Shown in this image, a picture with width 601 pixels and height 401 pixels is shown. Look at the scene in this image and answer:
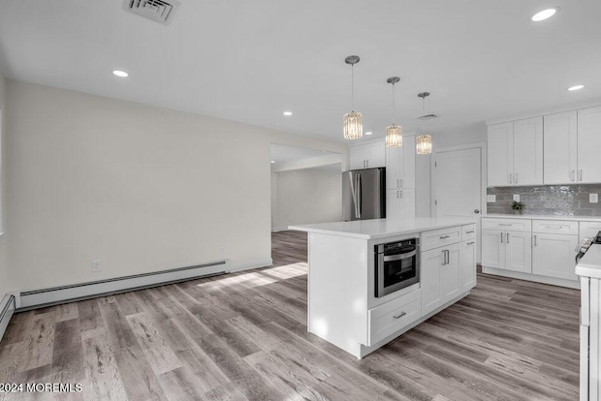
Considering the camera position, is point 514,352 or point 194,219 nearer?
point 514,352

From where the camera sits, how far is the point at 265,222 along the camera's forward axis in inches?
192

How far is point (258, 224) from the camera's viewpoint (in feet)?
15.8

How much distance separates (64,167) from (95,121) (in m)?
0.62

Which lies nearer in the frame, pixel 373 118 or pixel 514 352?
pixel 514 352

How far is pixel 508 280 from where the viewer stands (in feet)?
13.5

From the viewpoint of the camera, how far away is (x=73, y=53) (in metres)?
2.40

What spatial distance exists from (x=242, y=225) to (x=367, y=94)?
8.71ft

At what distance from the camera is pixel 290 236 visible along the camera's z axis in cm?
894

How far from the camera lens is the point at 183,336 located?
239cm

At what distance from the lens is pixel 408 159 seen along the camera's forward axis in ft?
17.5

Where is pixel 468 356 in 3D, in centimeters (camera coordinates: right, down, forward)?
(119, 111, 209)

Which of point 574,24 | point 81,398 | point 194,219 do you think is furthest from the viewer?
point 194,219

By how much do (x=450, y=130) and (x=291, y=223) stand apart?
272 inches

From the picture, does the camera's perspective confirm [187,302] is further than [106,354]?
Yes

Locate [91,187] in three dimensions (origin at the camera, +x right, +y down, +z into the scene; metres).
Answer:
(-2.40, -0.15, 3.31)

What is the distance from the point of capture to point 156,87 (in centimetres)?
316

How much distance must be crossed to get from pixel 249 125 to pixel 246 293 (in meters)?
2.64

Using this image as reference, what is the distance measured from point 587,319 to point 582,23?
207 centimetres

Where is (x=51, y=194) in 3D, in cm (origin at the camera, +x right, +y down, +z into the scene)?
(-267, -7, 308)

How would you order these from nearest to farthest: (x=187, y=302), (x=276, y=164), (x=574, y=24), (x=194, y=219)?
(x=574, y=24) < (x=187, y=302) < (x=194, y=219) < (x=276, y=164)

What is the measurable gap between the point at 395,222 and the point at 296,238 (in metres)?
5.76

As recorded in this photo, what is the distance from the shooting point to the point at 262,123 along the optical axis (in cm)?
465
